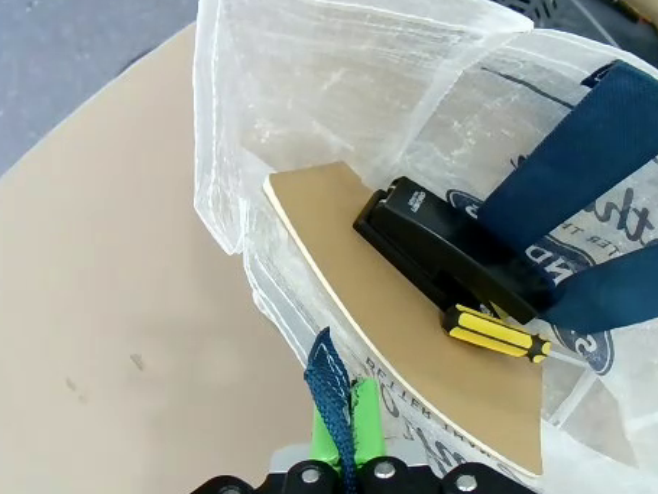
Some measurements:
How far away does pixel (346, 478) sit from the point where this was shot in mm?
108 mm.

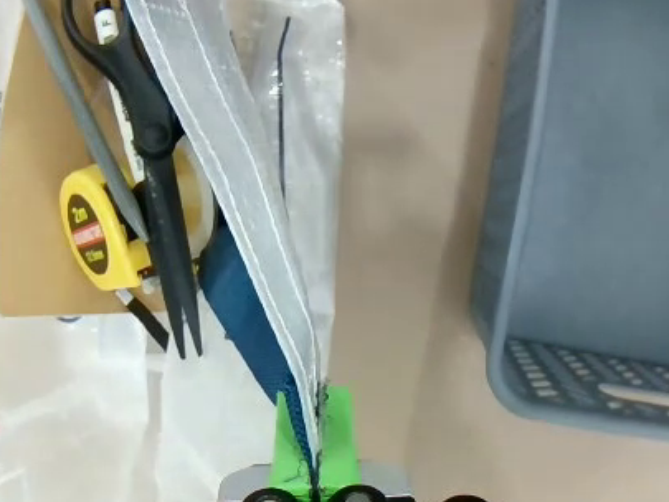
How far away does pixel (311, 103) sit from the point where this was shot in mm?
327 mm.

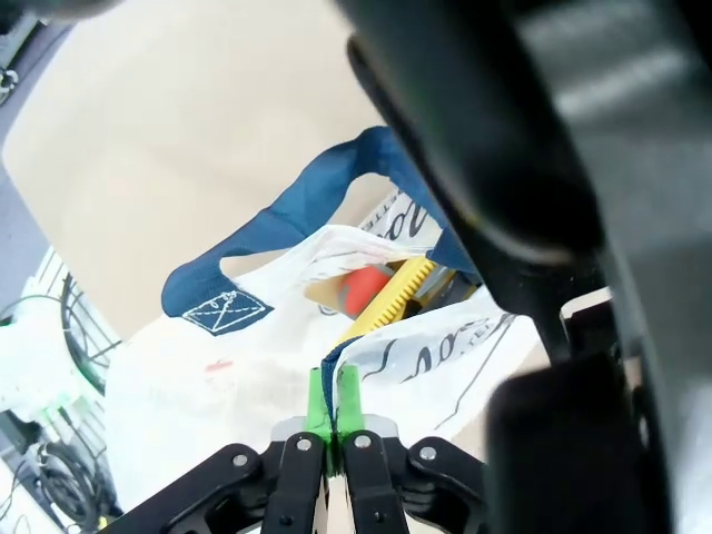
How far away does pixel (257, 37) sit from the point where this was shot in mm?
338 mm.

